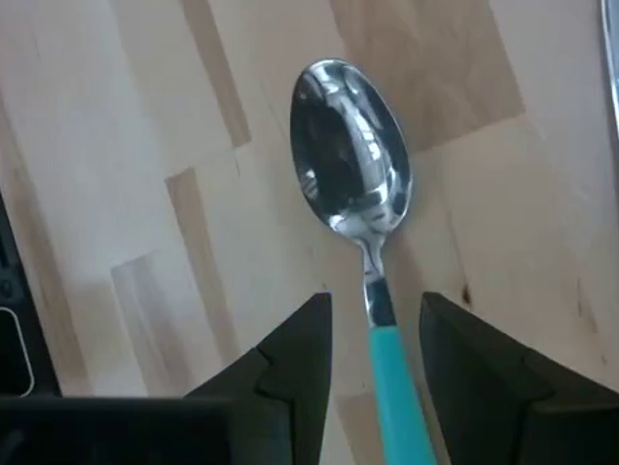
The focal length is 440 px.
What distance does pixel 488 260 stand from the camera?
133mm

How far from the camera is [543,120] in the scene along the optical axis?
124mm

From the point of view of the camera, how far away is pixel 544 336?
128 mm

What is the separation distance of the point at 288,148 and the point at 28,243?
144mm

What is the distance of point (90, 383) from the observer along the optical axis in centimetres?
20.7

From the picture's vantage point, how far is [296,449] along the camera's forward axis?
61 mm

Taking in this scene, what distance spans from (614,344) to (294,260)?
10.4 centimetres

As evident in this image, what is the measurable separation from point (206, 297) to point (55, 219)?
88 millimetres

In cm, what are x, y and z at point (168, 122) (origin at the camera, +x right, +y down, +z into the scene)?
(-5.6, -4.4, 17.9)

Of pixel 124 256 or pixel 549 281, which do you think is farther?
pixel 124 256

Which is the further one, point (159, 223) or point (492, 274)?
point (159, 223)

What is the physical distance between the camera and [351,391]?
15.5 cm

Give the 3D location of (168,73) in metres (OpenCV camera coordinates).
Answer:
(-0.056, -0.063, 0.177)

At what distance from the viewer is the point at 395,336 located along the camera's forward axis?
13.8cm

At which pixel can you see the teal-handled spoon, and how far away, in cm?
(353, 165), 13.5 cm

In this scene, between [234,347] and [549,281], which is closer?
[549,281]

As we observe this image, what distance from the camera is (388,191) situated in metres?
0.134

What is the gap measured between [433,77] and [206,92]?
0.086 meters
